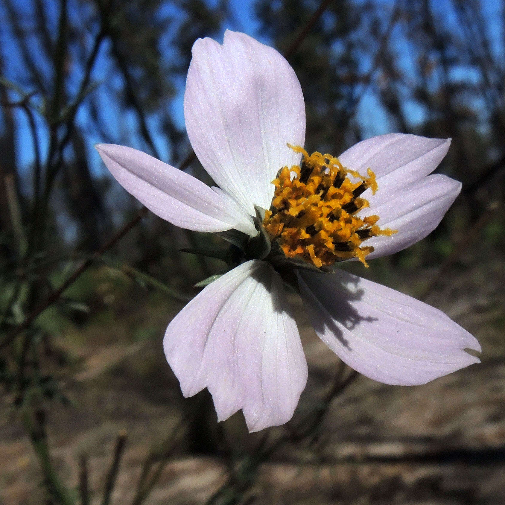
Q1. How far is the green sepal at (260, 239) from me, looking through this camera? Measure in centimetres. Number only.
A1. 7.9

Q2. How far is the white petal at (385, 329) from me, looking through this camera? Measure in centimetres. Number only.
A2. 8.0

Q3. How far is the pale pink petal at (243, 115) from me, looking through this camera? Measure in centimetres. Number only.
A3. 8.2

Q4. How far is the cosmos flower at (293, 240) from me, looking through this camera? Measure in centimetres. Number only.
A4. 7.8

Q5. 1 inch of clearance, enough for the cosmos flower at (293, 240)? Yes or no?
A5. no

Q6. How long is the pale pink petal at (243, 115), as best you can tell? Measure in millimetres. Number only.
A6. 20

